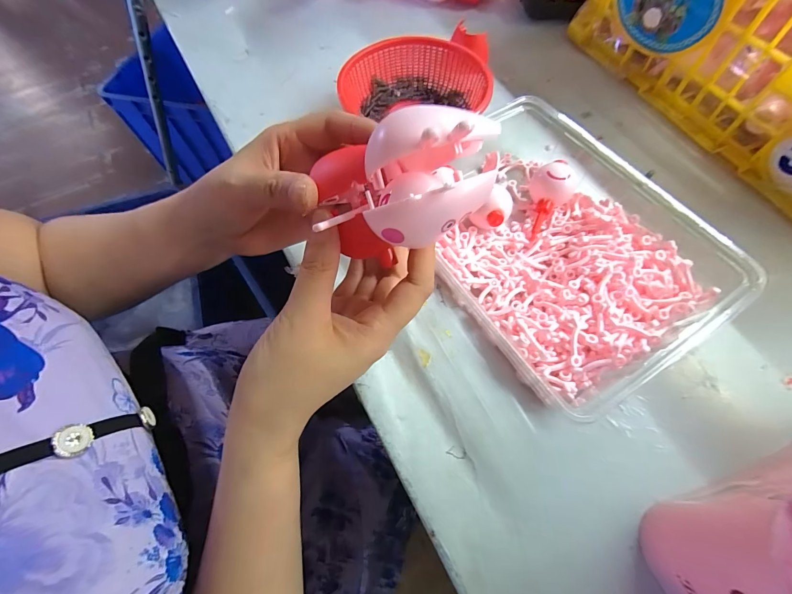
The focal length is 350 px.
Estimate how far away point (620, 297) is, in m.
0.242
